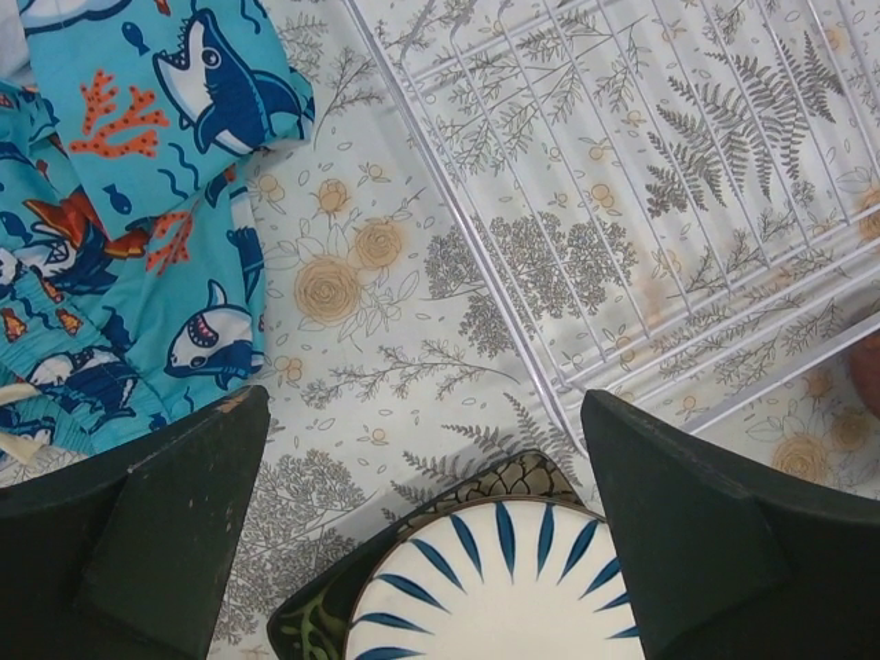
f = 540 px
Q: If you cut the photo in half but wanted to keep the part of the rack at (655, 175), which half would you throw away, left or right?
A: Left.
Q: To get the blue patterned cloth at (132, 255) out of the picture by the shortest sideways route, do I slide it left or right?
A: Left.
